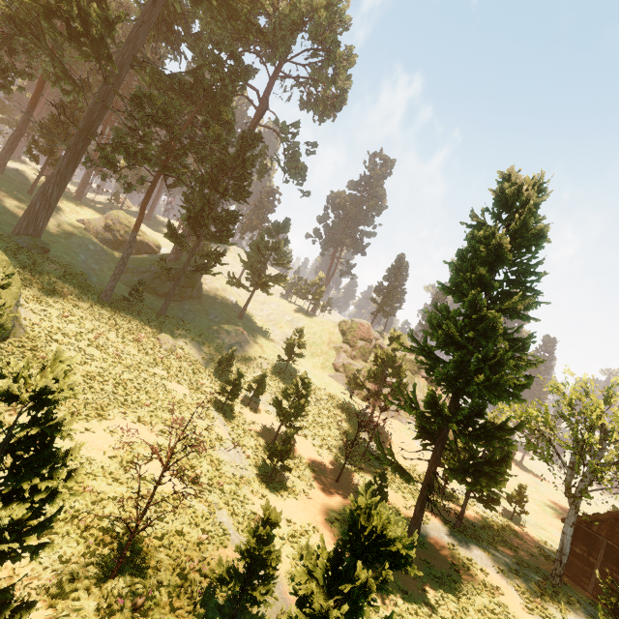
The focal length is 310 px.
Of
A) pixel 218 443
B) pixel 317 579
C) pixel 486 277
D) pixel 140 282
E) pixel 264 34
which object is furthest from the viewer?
pixel 264 34

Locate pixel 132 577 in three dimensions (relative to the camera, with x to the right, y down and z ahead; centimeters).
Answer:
(-524, 797, 919)

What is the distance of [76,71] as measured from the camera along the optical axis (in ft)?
175

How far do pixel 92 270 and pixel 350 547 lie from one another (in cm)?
4026

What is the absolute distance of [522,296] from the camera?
1875cm

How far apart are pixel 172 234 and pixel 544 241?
33437 mm

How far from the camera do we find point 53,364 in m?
5.98

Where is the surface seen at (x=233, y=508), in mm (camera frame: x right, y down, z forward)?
(-3869, 10130, 15773)

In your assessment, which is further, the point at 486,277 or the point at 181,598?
the point at 486,277

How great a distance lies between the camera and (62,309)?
22.8 m

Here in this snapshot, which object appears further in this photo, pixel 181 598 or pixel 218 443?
pixel 218 443

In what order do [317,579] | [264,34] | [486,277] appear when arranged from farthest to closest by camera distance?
[264,34] → [486,277] → [317,579]

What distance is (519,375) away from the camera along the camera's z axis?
16.0m

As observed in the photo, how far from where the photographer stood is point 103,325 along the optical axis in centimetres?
2575

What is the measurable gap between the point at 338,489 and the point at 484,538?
1115 cm

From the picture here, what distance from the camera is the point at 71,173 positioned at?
30.6 m

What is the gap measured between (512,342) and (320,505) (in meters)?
15.8

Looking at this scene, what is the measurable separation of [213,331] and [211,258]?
9.12m

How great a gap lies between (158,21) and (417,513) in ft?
166

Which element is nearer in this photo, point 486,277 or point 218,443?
point 486,277

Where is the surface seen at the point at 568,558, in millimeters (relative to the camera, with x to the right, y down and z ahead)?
(18665, 17967, 22328)

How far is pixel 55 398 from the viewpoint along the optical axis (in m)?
5.63

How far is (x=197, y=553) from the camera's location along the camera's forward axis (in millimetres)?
11344
